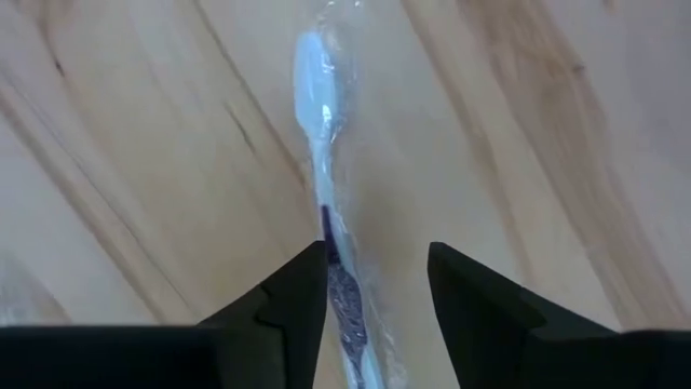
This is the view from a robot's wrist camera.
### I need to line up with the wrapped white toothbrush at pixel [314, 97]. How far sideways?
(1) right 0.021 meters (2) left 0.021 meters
2

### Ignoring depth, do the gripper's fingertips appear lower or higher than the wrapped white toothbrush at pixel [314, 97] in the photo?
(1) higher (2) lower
2

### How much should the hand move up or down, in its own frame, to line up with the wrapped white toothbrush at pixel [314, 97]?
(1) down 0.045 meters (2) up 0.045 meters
2

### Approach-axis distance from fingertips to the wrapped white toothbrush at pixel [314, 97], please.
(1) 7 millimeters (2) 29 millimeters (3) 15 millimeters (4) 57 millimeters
2

